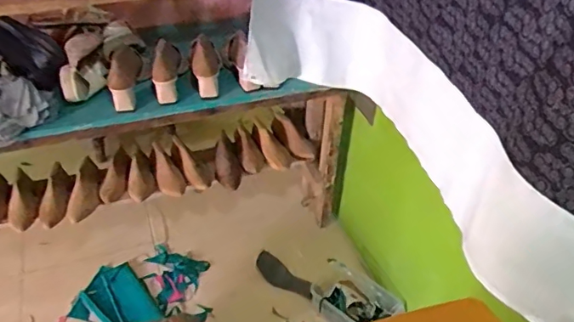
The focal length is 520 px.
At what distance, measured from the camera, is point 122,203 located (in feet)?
5.146

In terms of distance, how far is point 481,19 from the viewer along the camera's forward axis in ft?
2.826

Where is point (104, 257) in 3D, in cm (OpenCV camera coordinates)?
(-55.6, 29.2, 157.7)

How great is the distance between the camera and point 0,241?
1530 mm

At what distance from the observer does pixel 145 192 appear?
5.082 feet

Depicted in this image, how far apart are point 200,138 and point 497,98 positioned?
1421 millimetres

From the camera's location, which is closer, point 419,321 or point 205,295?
point 419,321

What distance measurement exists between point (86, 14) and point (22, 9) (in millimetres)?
187

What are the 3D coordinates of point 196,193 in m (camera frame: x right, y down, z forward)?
(-0.311, 0.112, 1.785)

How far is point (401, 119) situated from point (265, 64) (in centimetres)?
36.4

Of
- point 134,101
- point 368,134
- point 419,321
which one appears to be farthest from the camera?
point 368,134

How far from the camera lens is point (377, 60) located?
1.314m

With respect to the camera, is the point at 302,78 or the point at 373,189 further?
the point at 373,189

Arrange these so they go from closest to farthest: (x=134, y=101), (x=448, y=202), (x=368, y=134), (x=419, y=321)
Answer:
(x=419, y=321) → (x=448, y=202) → (x=134, y=101) → (x=368, y=134)

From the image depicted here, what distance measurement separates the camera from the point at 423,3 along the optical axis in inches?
40.45

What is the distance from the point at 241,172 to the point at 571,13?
3.818ft

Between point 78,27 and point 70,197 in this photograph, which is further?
point 70,197

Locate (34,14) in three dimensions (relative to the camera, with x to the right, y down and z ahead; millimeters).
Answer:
(-568, -331, 1174)

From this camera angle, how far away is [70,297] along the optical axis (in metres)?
1.549

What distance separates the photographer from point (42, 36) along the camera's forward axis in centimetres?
121.4

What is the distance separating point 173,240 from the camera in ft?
5.610

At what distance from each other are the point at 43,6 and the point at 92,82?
193 mm

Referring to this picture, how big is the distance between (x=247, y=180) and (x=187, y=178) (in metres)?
0.279
